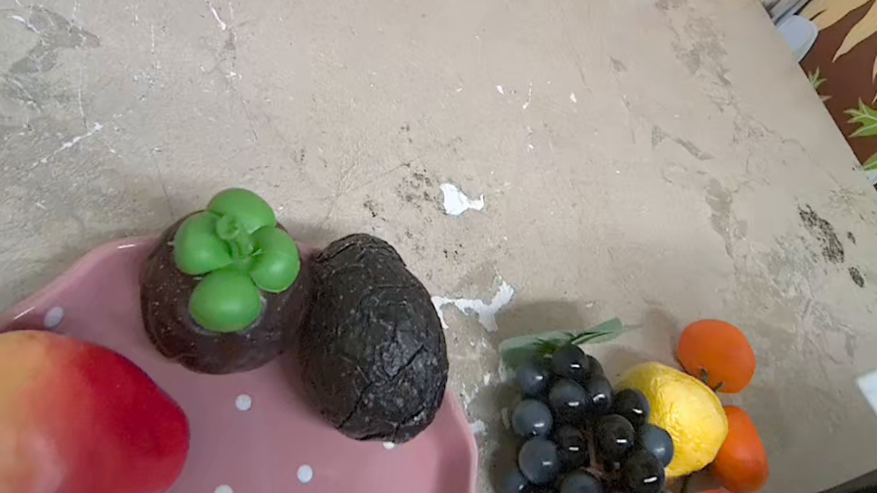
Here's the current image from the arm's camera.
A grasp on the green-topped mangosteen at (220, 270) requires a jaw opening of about 6.0cm.
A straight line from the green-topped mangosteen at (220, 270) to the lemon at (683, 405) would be 22.7cm long.
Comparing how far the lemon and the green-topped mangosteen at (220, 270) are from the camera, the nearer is the green-topped mangosteen.
